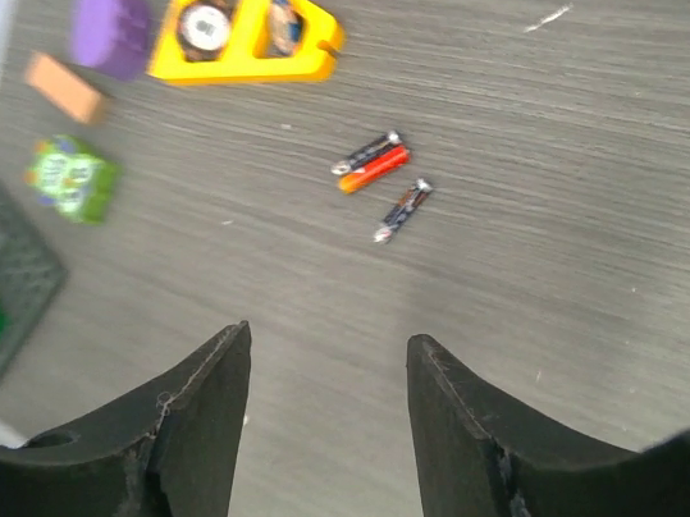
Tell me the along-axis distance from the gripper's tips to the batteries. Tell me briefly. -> Still 16.9 centimetres.
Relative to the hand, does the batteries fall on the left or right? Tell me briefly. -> Right, as far as I can tell.
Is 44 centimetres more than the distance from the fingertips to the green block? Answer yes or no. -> yes
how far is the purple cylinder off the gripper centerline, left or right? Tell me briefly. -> About 14.9 centimetres left.
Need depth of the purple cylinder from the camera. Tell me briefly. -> Around 36.9 centimetres.
